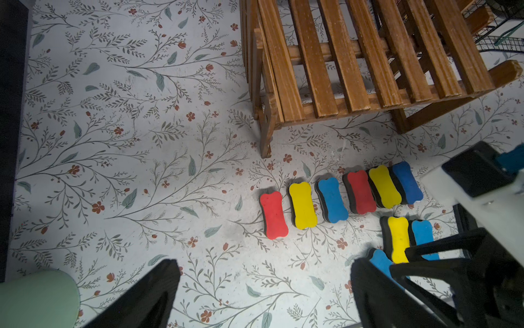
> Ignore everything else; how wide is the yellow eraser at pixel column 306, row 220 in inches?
Maybe 1.4 inches.
